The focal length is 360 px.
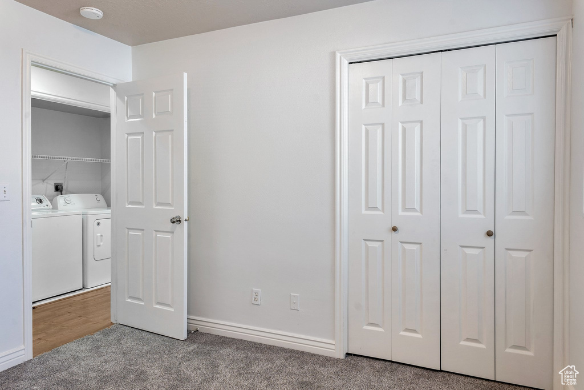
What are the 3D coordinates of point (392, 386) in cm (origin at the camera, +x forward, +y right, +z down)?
(206, 57, 109)

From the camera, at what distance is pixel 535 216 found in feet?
6.57

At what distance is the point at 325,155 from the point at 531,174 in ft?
3.92

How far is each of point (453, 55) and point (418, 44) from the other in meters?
0.21

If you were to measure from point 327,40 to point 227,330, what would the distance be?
222 cm

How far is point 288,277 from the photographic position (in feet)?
8.43

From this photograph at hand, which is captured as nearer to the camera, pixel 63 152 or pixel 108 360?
pixel 108 360

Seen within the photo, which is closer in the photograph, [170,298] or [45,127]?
[170,298]

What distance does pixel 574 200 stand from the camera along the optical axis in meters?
1.80

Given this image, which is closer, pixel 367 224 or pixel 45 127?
pixel 367 224

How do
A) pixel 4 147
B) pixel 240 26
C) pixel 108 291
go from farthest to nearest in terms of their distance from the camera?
1. pixel 108 291
2. pixel 240 26
3. pixel 4 147

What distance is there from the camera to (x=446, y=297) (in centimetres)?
220

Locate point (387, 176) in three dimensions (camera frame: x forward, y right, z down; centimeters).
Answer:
(231, 61, -12)

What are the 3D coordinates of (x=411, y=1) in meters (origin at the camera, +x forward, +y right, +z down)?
(2.21, 0.73, -1.18)

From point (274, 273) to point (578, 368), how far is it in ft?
5.75

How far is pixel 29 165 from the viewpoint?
239 centimetres

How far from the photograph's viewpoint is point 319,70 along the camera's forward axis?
8.04 feet

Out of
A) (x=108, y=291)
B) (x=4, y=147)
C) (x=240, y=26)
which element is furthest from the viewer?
(x=108, y=291)

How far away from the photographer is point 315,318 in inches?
98.4

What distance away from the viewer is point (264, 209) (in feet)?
8.64

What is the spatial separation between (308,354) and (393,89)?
6.03 feet

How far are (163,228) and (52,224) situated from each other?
1.67 m

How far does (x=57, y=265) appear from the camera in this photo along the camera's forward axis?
12.1 ft
